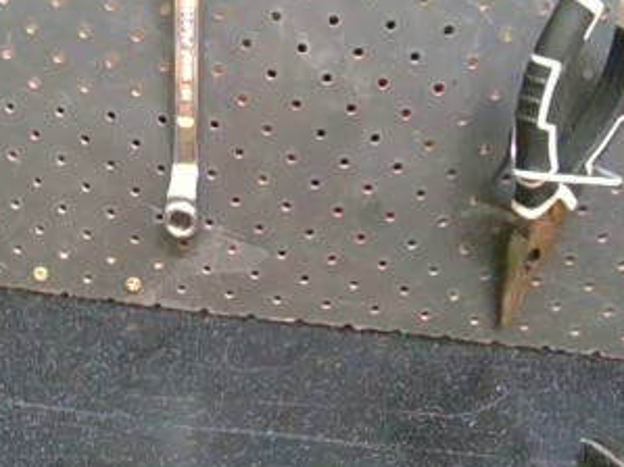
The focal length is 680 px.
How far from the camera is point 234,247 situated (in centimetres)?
35.3

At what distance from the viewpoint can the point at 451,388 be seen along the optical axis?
0.338m

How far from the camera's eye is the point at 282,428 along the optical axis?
0.303 metres

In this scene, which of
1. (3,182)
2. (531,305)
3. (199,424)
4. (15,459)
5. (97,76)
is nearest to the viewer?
(15,459)

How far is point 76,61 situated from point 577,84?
231 mm

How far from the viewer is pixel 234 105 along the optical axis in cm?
32.6

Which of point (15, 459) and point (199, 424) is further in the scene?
point (199, 424)

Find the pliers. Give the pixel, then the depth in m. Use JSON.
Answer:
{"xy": [568, 111], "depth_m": 0.316}

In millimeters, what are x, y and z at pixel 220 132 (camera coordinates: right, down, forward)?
(-46, -50, 331)

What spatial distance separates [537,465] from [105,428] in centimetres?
18.8

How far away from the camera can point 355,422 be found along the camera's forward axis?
1.022 feet

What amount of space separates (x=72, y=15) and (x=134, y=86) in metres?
0.044

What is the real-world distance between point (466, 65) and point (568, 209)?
0.080 m

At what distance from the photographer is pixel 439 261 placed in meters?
0.355

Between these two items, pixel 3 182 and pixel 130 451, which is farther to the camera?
pixel 3 182

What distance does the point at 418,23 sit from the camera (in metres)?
0.312

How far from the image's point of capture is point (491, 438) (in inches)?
12.31

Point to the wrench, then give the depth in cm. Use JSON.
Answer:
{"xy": [184, 51], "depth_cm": 30.9}

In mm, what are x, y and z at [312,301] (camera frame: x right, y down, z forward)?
(-1, 36, 364)
